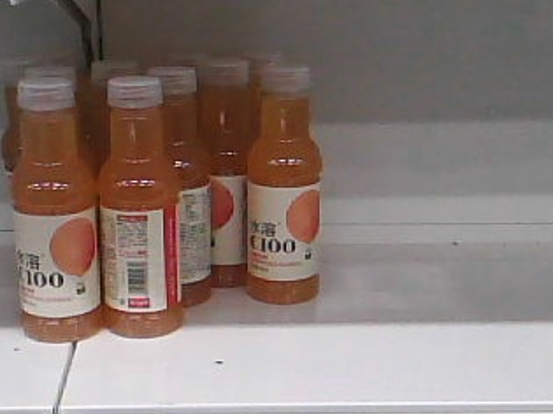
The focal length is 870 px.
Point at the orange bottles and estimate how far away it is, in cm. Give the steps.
Pixel: (143, 209)
Edge pixels: (136, 75), (143, 337)
Size in pixels = sqrt((143 - 136)^2 + (337 - 75)^2) = 262 px
Actual size ≈ 19.7 cm
Distance from the camera = focal length * actual size / size in pixels = 870 * 19.7 / 262 = 65.4 cm
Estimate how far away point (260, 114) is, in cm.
72.8
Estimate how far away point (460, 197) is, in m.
0.881
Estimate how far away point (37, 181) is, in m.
0.636
